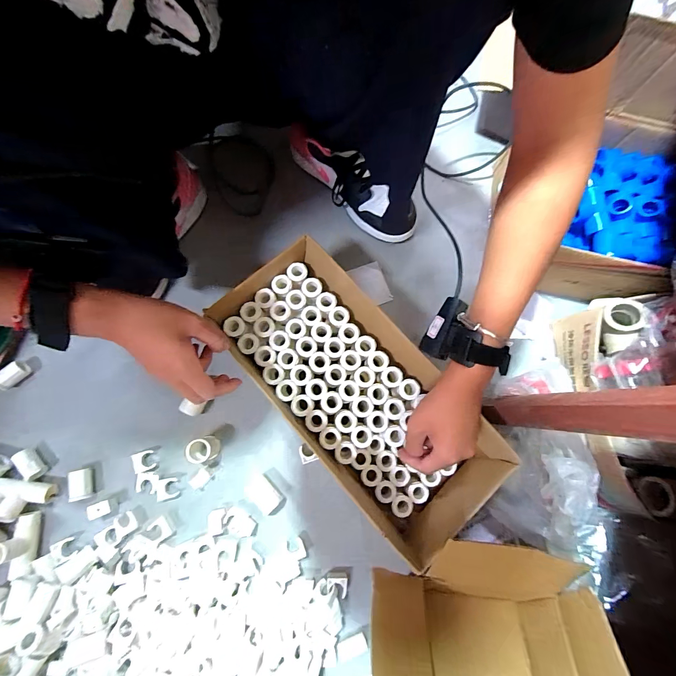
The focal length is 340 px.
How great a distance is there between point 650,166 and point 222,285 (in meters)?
0.680

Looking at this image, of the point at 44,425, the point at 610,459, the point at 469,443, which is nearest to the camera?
the point at 469,443

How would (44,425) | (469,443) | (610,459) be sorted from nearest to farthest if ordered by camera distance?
1. (469,443)
2. (610,459)
3. (44,425)

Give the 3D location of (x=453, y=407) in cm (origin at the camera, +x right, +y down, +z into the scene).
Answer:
(11.8, 7.1, 34.3)

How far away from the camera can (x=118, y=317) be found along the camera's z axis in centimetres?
29.1

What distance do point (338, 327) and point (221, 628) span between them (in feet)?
1.265

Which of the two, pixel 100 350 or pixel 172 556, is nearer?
pixel 172 556

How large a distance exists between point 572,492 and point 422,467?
149mm

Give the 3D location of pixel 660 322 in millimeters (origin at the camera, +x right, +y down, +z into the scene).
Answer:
(377, -18, 392)

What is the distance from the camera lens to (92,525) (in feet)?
1.487

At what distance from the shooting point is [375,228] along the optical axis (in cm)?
52.8

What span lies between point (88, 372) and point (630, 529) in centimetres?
80.3

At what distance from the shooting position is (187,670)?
1.300 ft

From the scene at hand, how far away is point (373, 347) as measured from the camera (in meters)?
0.434

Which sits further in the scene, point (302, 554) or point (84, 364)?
point (84, 364)

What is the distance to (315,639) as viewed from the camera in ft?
1.352

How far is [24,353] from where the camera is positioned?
489 mm

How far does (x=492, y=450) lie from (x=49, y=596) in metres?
0.555

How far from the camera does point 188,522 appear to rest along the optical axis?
455 millimetres

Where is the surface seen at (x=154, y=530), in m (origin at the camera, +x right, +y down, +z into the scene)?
(-0.244, 0.256, 0.446)

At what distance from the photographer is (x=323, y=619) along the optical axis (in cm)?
41.9

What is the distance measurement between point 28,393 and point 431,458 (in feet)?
1.856

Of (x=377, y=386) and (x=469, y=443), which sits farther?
(x=377, y=386)
